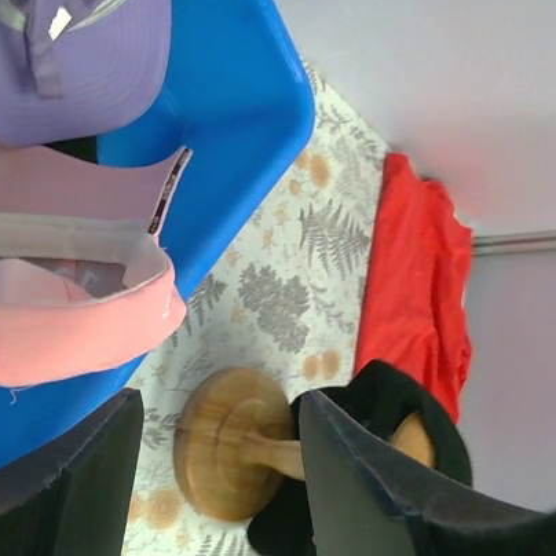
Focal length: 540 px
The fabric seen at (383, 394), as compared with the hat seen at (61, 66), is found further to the right in the image.
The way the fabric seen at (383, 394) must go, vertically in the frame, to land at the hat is up.
